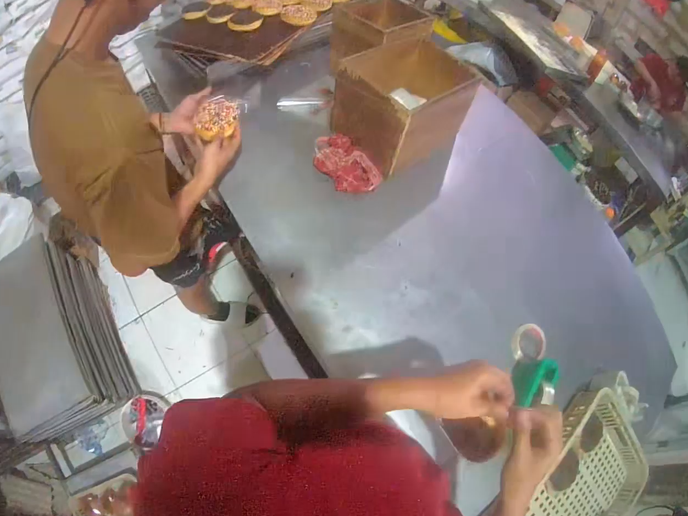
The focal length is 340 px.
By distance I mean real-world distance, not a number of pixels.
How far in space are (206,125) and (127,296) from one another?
116.6 centimetres

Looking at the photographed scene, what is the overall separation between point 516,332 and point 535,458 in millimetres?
433

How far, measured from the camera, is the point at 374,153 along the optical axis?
29.96 inches

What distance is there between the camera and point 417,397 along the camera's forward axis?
1.297 feet

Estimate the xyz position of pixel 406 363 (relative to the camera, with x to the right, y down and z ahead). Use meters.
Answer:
(0.129, 0.210, 0.652)

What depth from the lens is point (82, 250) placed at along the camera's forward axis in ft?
4.203

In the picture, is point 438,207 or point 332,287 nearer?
point 332,287

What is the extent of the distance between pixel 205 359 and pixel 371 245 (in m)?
1.035

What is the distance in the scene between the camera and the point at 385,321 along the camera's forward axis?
0.673 m

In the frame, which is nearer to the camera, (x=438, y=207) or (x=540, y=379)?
(x=540, y=379)

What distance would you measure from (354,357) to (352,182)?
392 mm

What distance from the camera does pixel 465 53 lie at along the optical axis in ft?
5.302

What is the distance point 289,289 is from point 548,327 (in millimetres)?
650

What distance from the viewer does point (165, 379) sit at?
49.45 inches

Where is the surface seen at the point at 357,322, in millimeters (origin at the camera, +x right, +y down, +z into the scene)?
(29, 129, 669)

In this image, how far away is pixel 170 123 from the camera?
642mm

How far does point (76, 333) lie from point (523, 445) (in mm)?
1291

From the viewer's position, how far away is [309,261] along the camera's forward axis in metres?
0.715

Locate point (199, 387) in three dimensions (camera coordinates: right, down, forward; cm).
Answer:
(-61.9, 57.1, 130.5)

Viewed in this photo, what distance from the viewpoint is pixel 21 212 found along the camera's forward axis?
107.2cm
